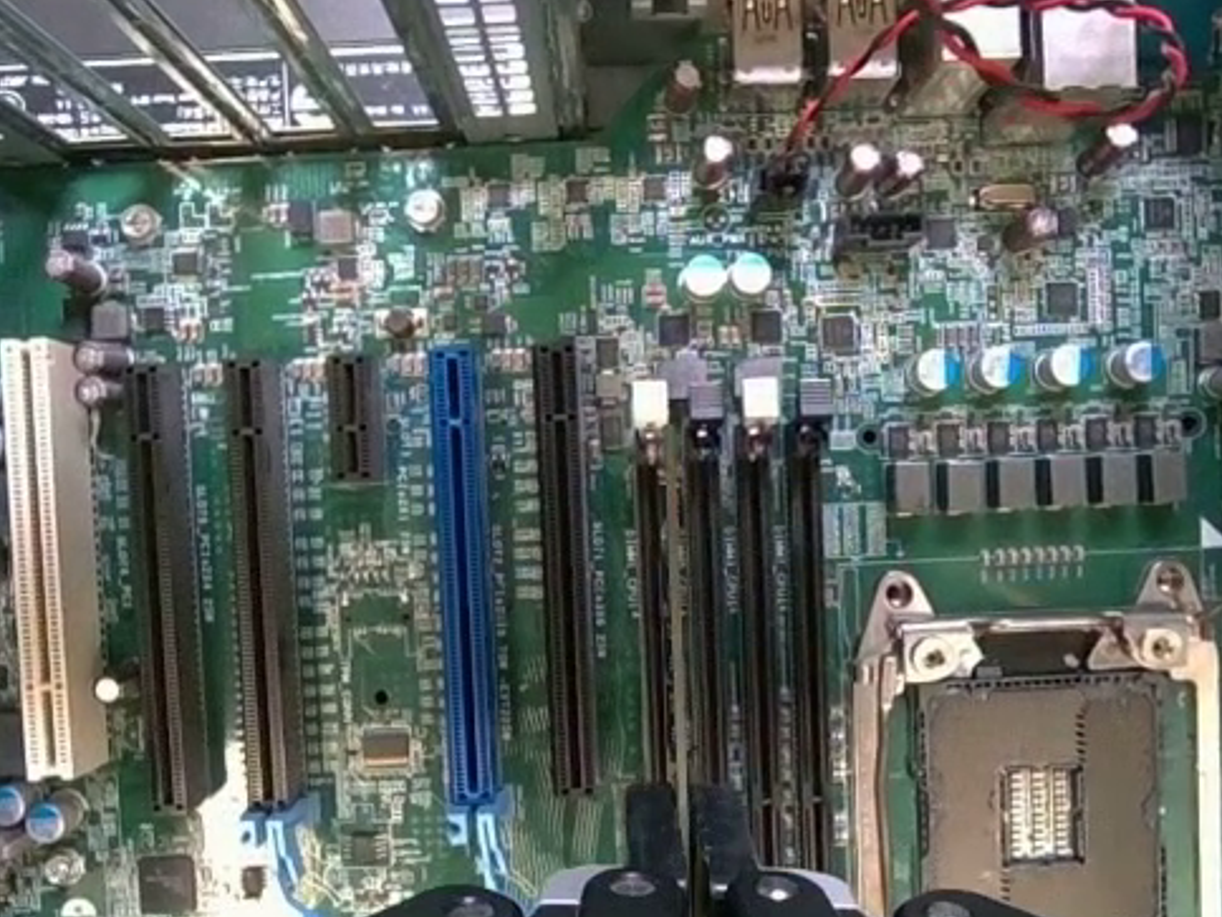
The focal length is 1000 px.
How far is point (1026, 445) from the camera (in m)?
0.20
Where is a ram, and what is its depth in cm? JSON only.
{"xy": [675, 605], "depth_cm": 20.4}
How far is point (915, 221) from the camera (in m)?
0.20
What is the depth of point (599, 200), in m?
0.20
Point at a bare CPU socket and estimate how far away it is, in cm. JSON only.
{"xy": [1049, 791], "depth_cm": 20.6}
